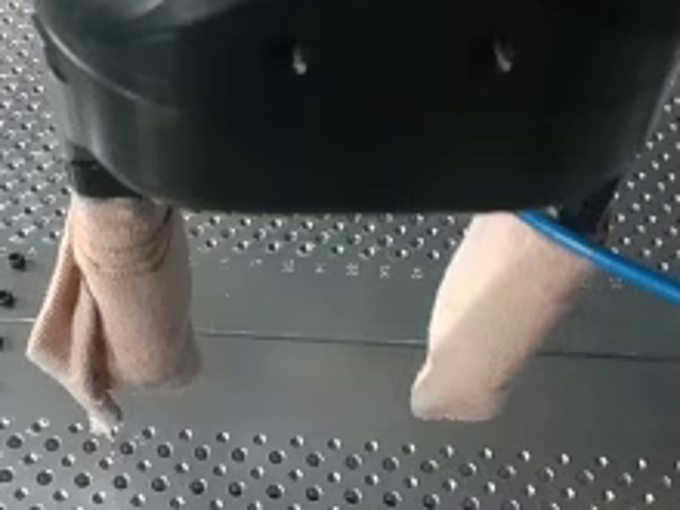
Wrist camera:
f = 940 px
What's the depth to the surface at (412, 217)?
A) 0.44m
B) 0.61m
B
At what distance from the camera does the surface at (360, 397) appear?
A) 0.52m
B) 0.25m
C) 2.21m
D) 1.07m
A
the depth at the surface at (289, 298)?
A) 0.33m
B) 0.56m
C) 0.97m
B
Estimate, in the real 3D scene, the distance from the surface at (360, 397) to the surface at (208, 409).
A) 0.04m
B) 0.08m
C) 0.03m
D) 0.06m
B
